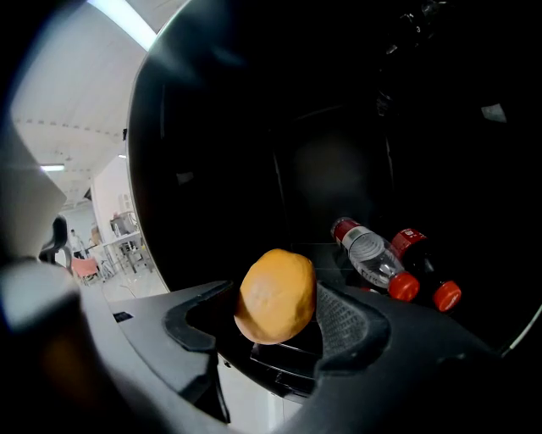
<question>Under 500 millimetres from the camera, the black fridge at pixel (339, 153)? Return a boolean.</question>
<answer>True</answer>
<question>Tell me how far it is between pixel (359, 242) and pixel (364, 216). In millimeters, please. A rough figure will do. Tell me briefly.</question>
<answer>137 millimetres or so.</answer>
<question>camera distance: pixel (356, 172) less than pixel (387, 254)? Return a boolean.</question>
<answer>False</answer>
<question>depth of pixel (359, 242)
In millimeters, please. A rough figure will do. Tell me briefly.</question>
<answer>182 millimetres or so.</answer>
